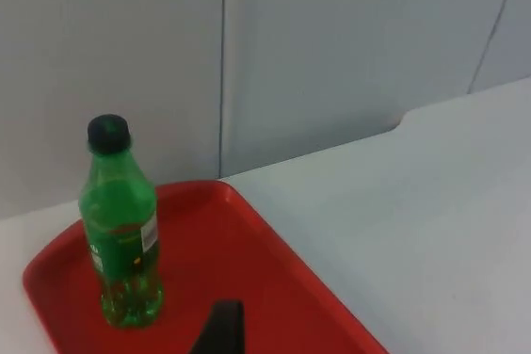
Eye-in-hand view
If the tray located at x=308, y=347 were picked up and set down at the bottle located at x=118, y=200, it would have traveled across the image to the left.
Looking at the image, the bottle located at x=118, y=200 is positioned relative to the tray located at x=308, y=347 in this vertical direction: up.
